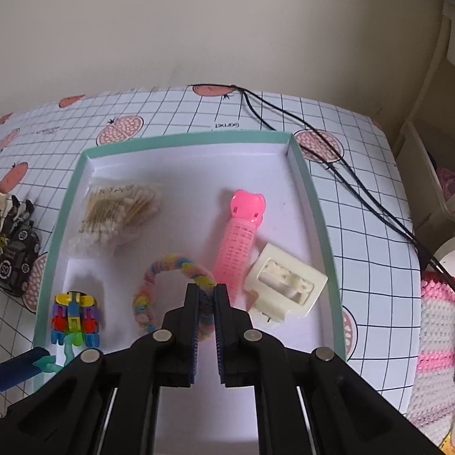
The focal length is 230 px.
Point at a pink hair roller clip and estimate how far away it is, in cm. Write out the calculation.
Position in the image: (238, 243)
Opposite edges: (221, 242), (251, 250)
Span in the image = sqrt((251 - 221)**2 + (250 - 242)**2) = 31 px
True span ~ 2.4 cm
Depth = focal length * true span / span in the image = 230 * 2.4 / 31 = 17.8 cm
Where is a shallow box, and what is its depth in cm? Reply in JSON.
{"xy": [309, 205], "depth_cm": 19.1}
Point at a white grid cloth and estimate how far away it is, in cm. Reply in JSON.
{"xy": [161, 114], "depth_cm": 28.9}
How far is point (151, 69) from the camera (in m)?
0.343
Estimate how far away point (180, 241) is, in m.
0.198
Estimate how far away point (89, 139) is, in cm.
28.2
